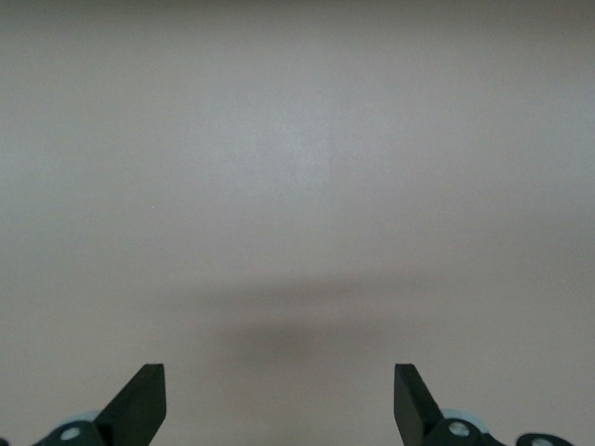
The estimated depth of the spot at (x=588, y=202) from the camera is 558 mm.
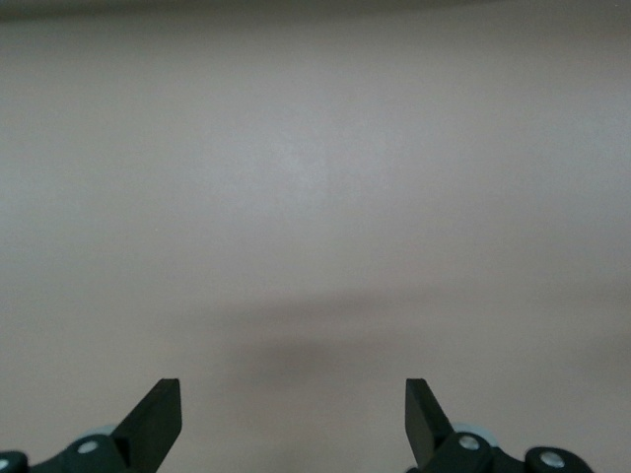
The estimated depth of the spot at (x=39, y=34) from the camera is 533 mm.
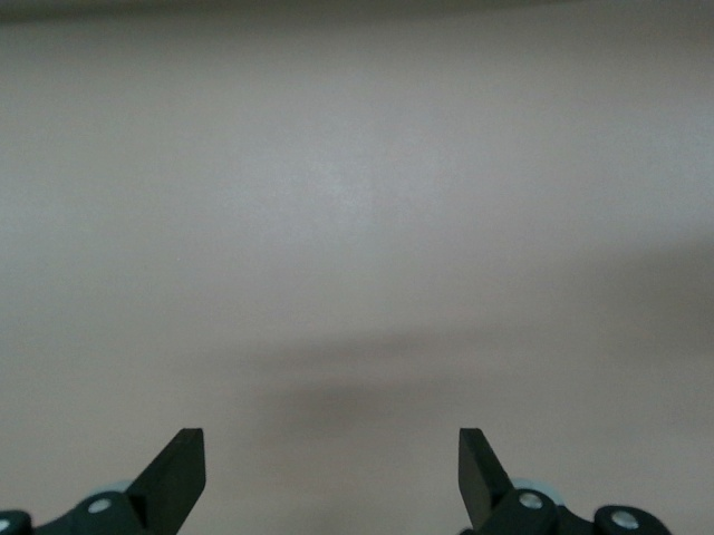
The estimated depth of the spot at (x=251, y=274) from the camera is 566 mm.
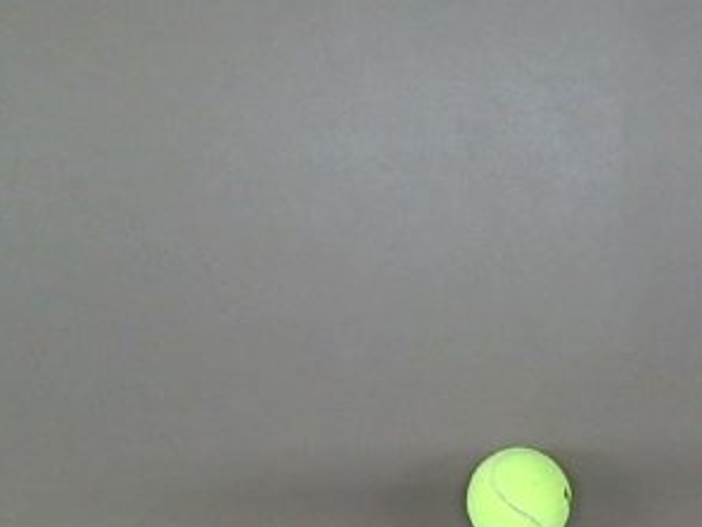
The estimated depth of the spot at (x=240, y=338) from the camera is 607 mm.
